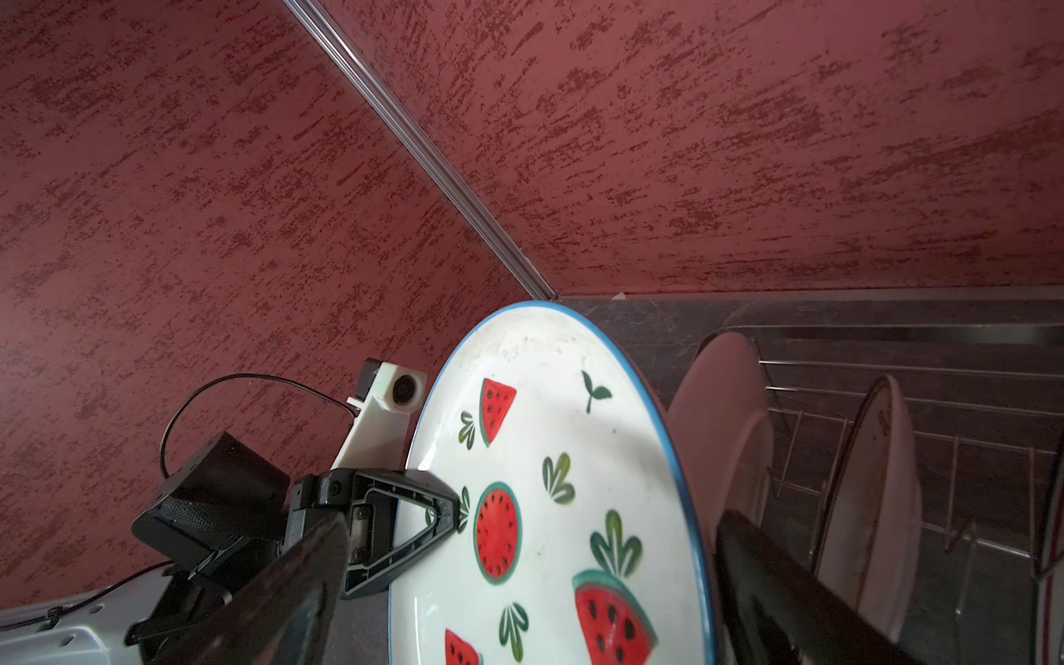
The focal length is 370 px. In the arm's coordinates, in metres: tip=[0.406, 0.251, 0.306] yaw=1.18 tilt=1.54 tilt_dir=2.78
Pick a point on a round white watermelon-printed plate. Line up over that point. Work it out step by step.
Round white watermelon-printed plate: at (571, 571)
Where the gripper would land: (622, 619)
Gap right in the picture ≈ -0.017 m
Gap up in the picture ≈ 0.020 m
Picture right, in the arm's axes = (cos(yaw), sin(yaw)) = (cos(1.18), sin(1.18)) = (0.381, 0.925)
Picture up, in the arm's axes = (-sin(yaw), cos(yaw)) = (-0.925, 0.381)
Move = gap right × picture right + gap up × picture up = -0.017 × (0.381, 0.925) + 0.020 × (-0.925, 0.381) = (-0.025, -0.008) m
Target = tip + move = (0.406, 0.251) + (-0.025, -0.008) = (0.381, 0.243) m
Length of the move = √((-0.025)² + (-0.008)²) = 0.026 m
Lined up before moving (within 0.02 m)? 0.026 ≥ 0.02, so no
